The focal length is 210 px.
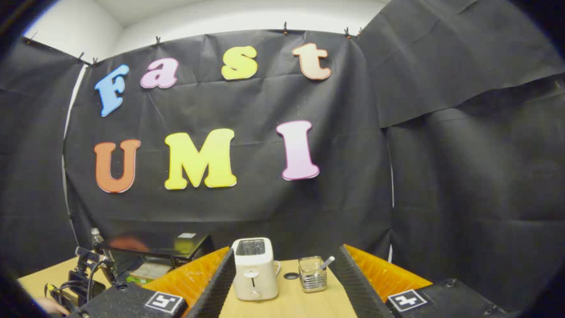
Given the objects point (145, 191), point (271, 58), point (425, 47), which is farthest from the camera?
point (271, 58)

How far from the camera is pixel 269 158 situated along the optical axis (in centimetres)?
89.9

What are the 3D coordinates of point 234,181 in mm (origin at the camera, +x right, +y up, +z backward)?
(-211, -113, -882)

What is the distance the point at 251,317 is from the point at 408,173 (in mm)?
837

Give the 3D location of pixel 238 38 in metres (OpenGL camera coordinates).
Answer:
(-0.244, 0.784, -0.965)

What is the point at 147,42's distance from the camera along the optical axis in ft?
2.999

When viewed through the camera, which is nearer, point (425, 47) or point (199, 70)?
point (425, 47)

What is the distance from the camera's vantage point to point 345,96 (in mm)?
957

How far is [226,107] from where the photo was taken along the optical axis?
3.041ft

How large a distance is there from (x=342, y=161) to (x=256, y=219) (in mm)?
483

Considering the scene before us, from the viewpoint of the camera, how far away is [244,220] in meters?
0.851

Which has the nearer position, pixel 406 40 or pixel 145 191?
pixel 406 40

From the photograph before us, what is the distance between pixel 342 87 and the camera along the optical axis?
94.6 centimetres

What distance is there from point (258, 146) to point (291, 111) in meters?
0.241

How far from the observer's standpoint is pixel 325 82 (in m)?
0.967

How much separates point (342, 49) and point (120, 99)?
1.290 metres

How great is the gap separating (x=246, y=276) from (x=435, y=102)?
2.932 feet

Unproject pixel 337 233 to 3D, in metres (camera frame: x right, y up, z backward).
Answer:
(0.256, -0.388, -0.865)

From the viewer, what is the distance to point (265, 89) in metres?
0.952

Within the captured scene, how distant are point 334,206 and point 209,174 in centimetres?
58.9

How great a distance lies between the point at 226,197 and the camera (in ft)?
2.842

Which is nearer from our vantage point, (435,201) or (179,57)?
(435,201)

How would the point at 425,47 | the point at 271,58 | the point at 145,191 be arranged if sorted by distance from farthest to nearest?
the point at 271,58
the point at 145,191
the point at 425,47
